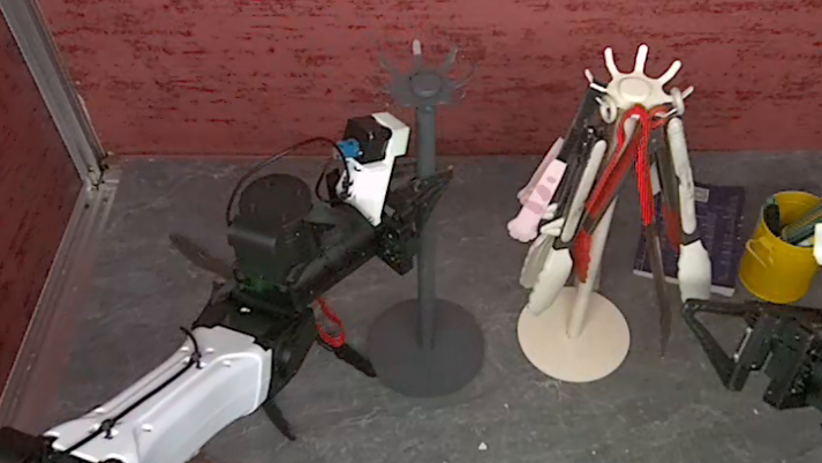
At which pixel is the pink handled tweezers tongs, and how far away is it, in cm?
(537, 194), 79.6 cm
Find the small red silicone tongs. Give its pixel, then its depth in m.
(638, 118), 0.703 m
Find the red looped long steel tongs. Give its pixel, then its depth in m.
(642, 118), 0.709 m
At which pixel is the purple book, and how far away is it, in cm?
(724, 208), 116.7 cm
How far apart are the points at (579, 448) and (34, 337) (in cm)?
72.0
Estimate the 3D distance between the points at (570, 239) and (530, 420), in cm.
26.5
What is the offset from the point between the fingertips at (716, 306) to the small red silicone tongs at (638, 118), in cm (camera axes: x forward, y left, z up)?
1.1, 6.2, 15.7
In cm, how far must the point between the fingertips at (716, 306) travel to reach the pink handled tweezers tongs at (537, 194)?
19.9
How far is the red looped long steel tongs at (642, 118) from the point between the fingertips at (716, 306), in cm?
16.9
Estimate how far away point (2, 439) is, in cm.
47.6
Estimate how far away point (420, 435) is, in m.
0.96
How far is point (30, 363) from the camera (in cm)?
106.5
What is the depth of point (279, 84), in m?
1.16
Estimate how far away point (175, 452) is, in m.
0.54
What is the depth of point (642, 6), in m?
1.05
